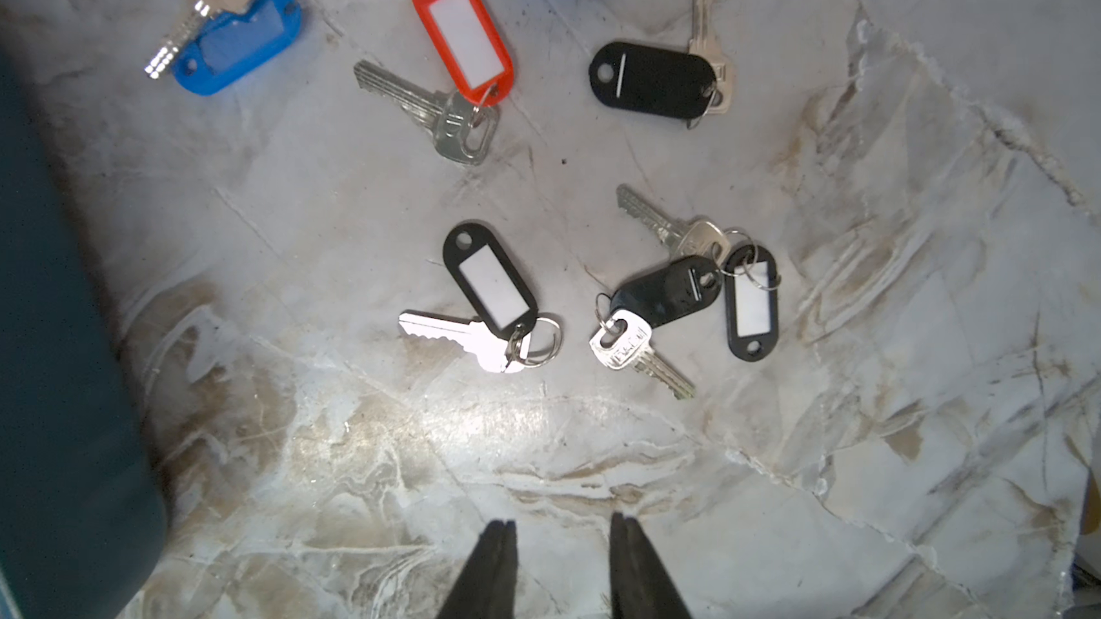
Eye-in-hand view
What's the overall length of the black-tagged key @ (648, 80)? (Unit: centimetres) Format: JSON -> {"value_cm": 4.8}
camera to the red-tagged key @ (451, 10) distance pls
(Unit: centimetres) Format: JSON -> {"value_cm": 15.3}
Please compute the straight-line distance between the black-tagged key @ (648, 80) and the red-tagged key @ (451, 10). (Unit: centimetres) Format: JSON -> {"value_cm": 7.4}
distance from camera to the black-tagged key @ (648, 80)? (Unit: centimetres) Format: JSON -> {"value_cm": 16.3}
